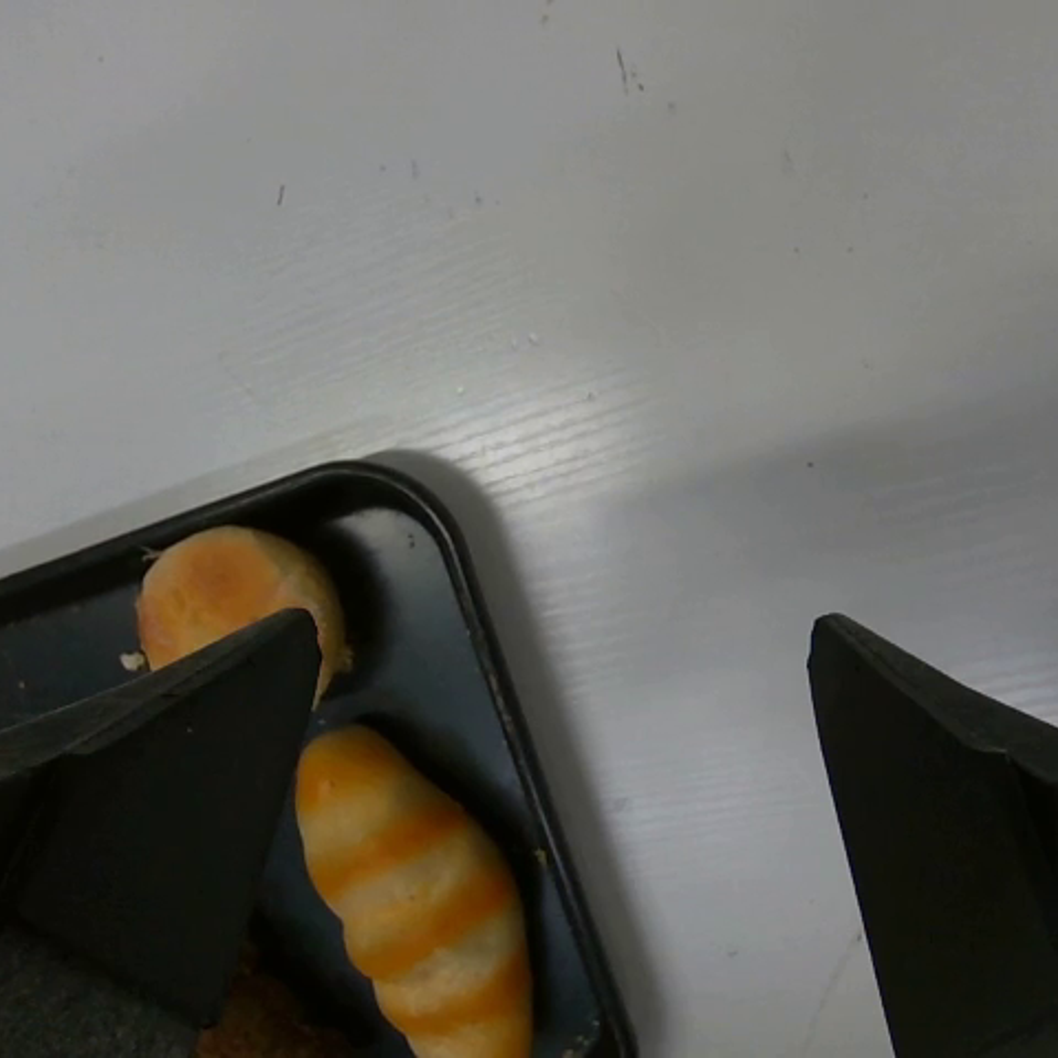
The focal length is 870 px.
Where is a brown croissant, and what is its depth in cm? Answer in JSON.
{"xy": [419, 887], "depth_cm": 26.5}
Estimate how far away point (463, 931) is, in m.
0.266
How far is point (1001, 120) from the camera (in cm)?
23.6
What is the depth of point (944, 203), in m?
0.242
